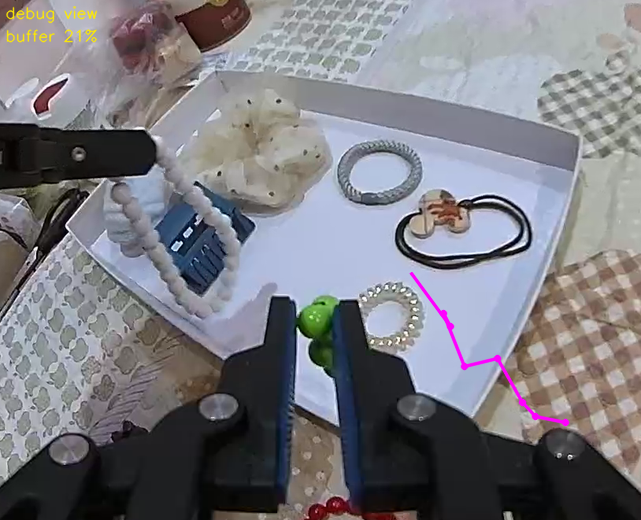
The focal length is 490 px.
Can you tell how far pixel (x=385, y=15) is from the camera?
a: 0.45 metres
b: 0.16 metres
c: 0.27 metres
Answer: a
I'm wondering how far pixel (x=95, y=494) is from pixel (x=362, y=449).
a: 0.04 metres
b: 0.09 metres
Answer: a
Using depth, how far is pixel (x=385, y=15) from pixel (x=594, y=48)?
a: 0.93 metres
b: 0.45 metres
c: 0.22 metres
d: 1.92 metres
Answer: c
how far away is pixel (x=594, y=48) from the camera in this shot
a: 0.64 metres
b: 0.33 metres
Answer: b
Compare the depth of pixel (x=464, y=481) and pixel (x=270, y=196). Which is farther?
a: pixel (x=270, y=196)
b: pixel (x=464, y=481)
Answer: a
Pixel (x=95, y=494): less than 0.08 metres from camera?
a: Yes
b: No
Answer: a
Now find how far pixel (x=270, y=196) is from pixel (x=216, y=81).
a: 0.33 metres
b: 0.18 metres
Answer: b
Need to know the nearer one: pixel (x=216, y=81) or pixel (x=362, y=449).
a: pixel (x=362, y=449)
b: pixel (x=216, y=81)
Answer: a
